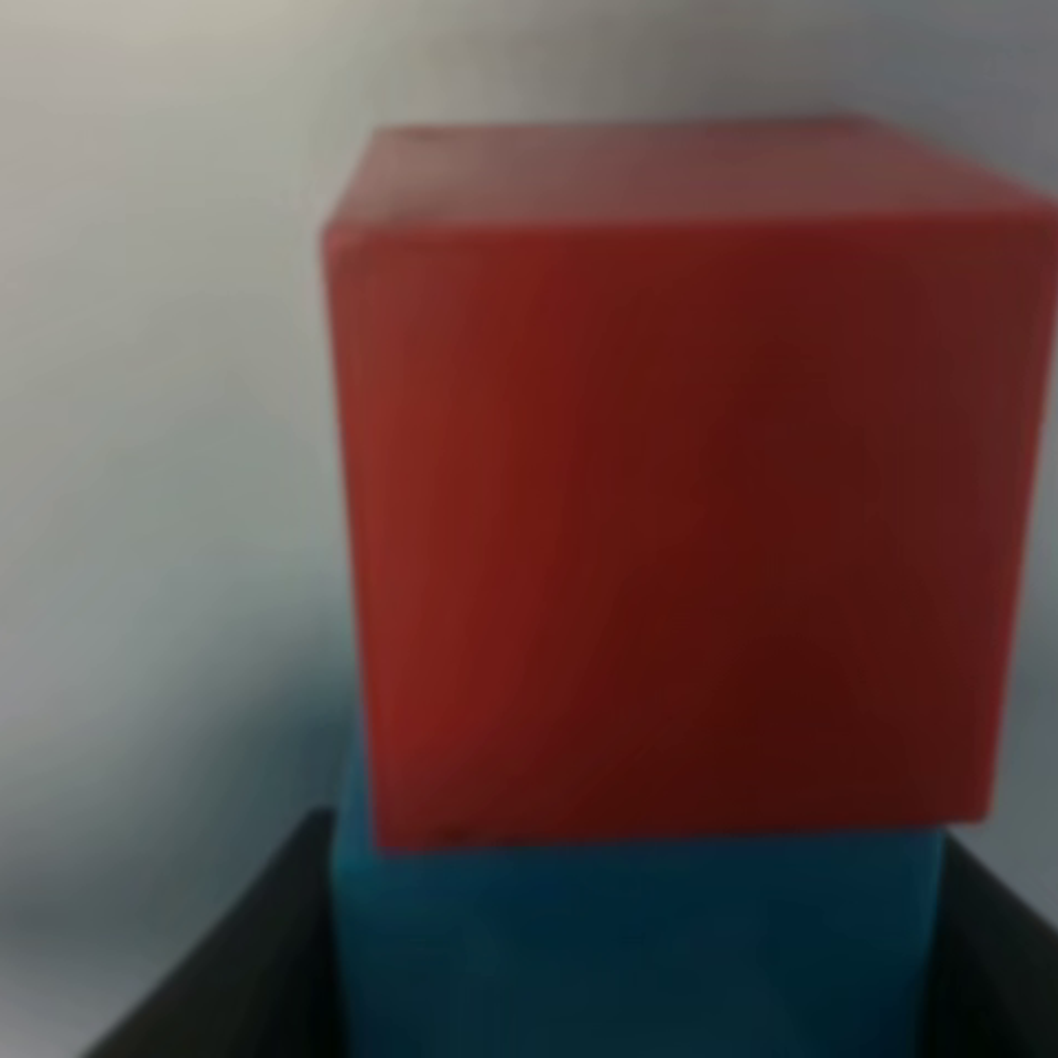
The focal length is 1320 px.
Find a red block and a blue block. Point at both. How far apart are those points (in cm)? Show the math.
Red block: at (682, 472), depth ≈ 7.8 cm
Blue block: at (638, 929), depth ≈ 9.5 cm
Offset in the image plane ≈ 3.2 cm
Depth offset = 9.5 - 7.8 = 1.7 cm
Distance = √(offset in the image plane² + depth offset²) = √(3.2² + 1.7²) = 3.6 cm
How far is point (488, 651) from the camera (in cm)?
8.3
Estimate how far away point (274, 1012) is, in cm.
8.9
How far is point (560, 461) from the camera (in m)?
0.077
